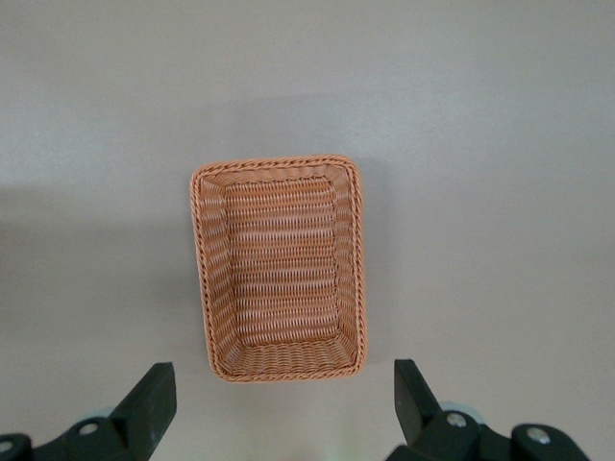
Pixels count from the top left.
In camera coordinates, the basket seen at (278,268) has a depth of 60.1 cm.
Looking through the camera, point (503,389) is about 63.2 cm away.
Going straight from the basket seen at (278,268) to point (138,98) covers 33.6 cm.
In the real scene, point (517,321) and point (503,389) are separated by 12.5 cm, point to point.
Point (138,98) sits 55.9 cm from the camera.
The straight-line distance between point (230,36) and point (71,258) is 43.4 cm.
